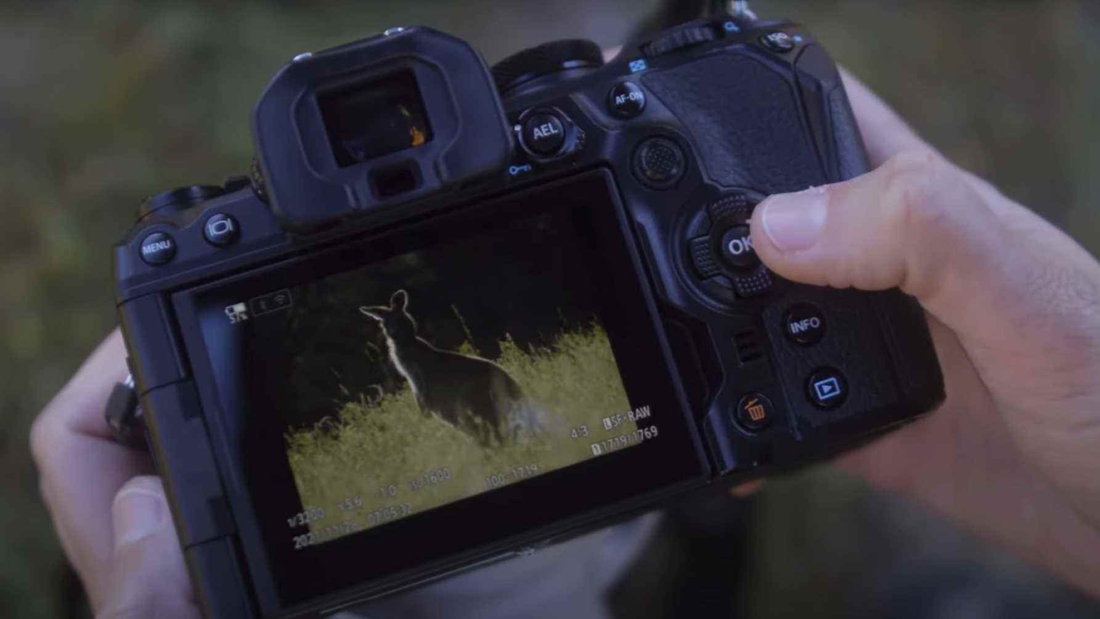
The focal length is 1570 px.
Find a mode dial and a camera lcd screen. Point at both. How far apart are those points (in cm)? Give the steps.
Mode dial: pixel (546, 61), depth ≈ 27.5 cm
Camera lcd screen: pixel (441, 385), depth ≈ 26.4 cm
Offset across the image ≈ 5.9 cm
Depth offset = 27.5 − 26.4 = 1.1 cm
Total distance = √(offset across the image² + depth offset²) = √(5.9² + 1.1²) = 6.0 cm
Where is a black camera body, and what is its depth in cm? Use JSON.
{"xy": [497, 307], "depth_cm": 26.5}
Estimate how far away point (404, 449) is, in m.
0.264
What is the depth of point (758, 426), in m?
0.268
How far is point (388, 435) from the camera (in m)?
0.264
